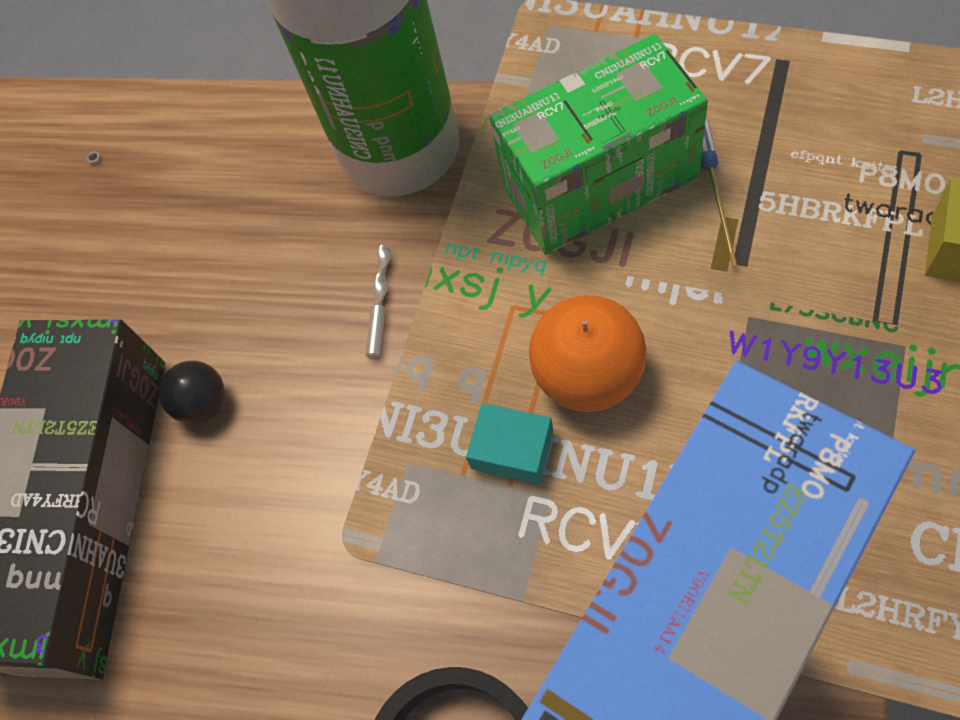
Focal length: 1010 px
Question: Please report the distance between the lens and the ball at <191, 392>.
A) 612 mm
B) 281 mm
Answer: A) 612 mm

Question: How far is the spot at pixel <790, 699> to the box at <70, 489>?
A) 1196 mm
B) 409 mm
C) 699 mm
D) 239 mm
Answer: B) 409 mm

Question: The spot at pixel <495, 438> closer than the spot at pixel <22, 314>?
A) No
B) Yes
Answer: B) Yes

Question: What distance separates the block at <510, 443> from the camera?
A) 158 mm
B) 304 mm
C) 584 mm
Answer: C) 584 mm

